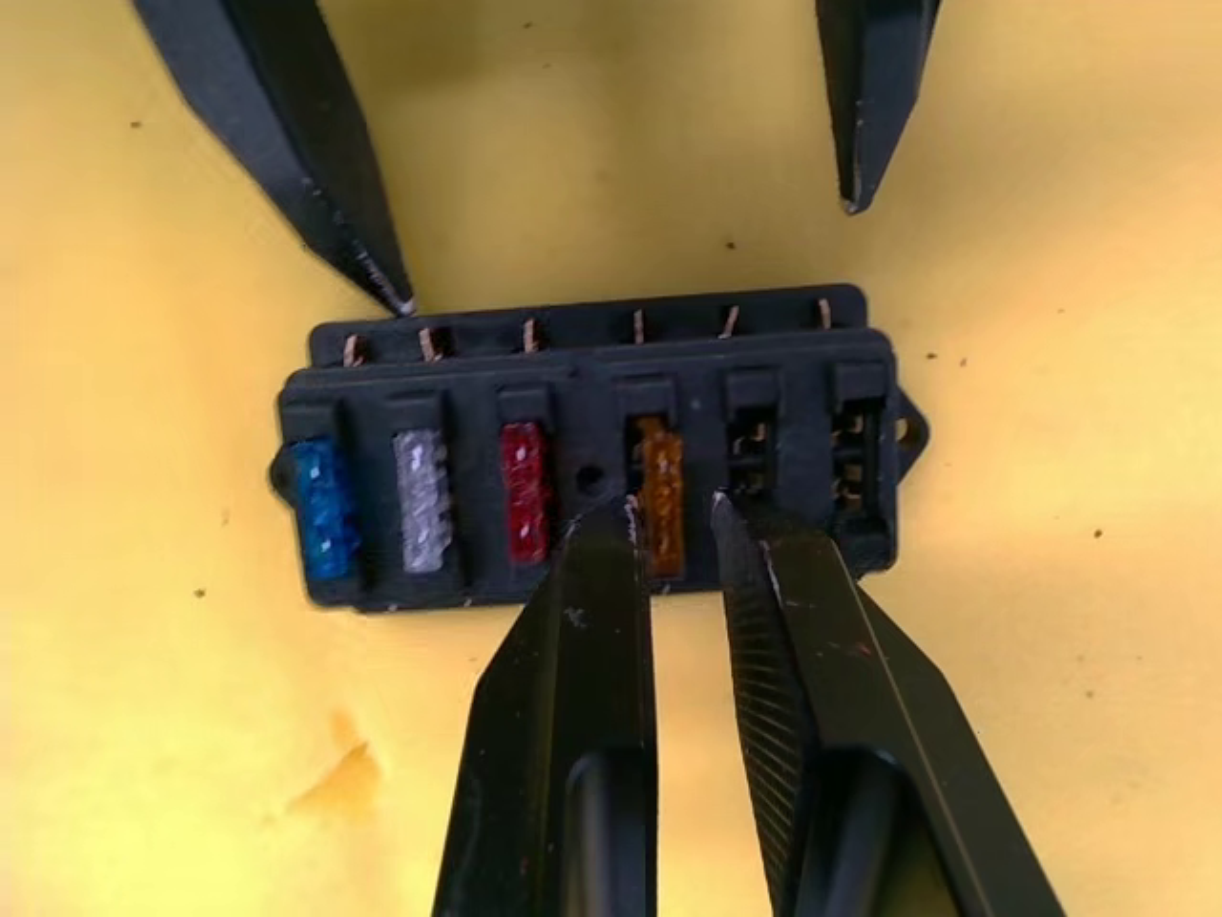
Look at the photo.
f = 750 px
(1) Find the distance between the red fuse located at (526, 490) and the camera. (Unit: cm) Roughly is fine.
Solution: 11 centimetres
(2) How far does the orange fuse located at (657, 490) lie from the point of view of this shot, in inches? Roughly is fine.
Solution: 4 inches
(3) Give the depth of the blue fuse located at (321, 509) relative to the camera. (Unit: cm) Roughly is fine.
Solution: 11 centimetres
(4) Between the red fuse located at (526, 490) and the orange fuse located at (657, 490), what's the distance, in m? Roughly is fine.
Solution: 0.02 metres
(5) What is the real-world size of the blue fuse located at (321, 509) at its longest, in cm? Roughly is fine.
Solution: 2 centimetres
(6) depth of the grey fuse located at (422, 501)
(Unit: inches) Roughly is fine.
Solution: 4 inches
